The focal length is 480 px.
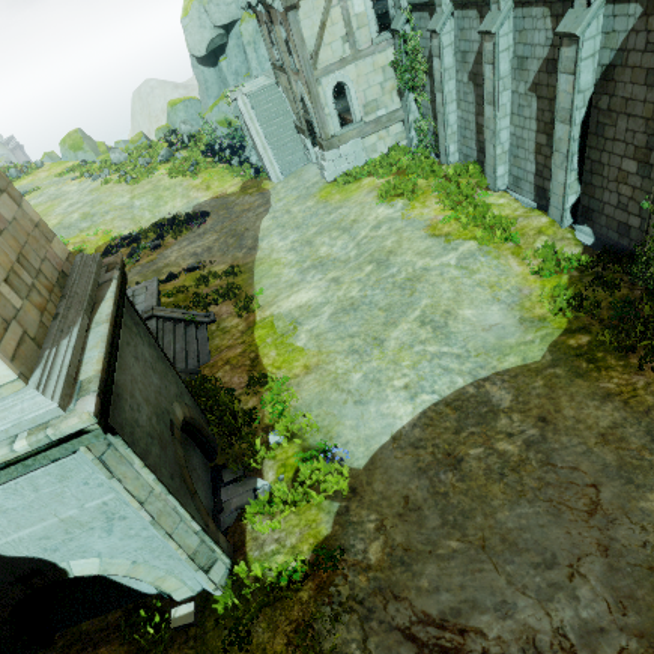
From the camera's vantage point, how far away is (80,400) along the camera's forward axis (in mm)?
5961

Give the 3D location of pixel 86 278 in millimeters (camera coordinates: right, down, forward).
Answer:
(-4406, -840, 8722)

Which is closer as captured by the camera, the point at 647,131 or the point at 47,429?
the point at 47,429

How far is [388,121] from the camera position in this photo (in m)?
24.1

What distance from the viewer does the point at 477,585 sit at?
304 inches

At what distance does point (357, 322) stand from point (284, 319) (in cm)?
258

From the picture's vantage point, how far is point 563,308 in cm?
1260

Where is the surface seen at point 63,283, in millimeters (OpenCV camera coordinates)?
(-4641, -732, 8370)

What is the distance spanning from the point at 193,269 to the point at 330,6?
1203 cm

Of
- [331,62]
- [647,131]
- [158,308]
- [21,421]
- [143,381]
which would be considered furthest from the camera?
[331,62]

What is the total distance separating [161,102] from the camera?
83860 mm

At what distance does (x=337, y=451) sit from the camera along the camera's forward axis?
1089 centimetres

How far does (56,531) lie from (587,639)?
8.12 m

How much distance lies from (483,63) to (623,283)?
8.56 meters

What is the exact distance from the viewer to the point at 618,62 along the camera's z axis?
1247cm

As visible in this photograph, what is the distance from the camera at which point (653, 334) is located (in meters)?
10.8

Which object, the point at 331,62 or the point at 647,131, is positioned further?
the point at 331,62

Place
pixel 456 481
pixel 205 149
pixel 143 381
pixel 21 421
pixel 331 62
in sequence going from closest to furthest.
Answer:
pixel 21 421
pixel 143 381
pixel 456 481
pixel 331 62
pixel 205 149

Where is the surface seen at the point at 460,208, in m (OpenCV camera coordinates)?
(4.54, -3.95, 17.53)

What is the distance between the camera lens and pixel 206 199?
29.7 metres

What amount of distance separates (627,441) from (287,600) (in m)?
7.00

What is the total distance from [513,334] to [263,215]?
605 inches

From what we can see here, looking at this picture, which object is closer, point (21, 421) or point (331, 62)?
point (21, 421)
